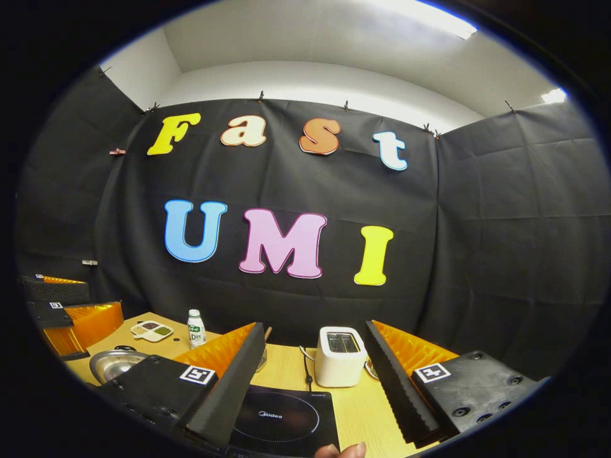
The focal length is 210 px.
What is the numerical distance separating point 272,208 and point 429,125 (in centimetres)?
143.1

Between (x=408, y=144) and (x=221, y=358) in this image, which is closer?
(x=221, y=358)

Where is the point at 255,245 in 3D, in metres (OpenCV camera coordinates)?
(-0.234, 0.085, 0.939)

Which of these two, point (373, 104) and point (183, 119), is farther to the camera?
point (373, 104)

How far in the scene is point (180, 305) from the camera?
0.832m

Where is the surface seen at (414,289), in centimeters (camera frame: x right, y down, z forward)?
(58.6, 36.6, 95.0)

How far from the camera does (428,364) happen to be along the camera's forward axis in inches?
2.62

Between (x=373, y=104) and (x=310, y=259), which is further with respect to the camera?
(x=373, y=104)

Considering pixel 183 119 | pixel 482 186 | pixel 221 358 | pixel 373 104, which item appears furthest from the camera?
pixel 373 104

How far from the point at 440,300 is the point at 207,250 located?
122.6cm

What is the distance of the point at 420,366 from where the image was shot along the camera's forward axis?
6.7cm

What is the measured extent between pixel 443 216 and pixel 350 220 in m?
0.585

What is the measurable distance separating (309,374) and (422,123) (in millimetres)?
1882

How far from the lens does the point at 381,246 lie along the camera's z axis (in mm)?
972

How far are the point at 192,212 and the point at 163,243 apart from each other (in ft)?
0.787

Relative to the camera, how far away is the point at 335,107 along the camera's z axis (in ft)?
3.656

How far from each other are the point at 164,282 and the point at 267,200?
0.713 metres

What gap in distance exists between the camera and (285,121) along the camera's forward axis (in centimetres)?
105.8

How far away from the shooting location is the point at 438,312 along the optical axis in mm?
844

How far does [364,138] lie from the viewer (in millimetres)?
1070

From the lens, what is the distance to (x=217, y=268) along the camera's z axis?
901 mm

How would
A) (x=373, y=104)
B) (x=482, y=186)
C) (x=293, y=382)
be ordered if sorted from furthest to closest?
(x=373, y=104)
(x=482, y=186)
(x=293, y=382)

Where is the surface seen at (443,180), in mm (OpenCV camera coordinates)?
(854, -348, 1033)
